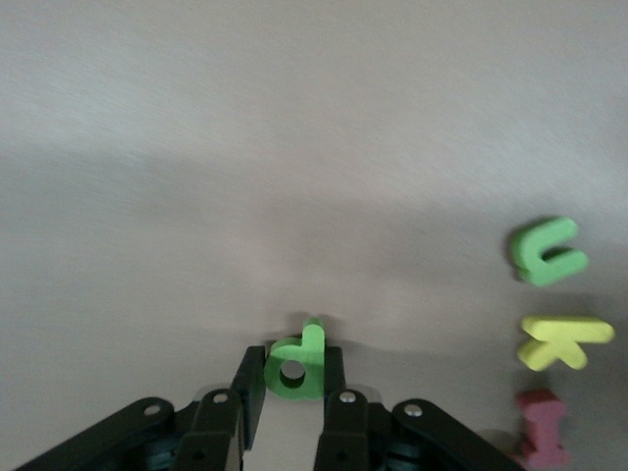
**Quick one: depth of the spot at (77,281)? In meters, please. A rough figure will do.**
0.16 metres

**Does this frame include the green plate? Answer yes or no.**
No

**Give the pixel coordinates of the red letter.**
(543,442)

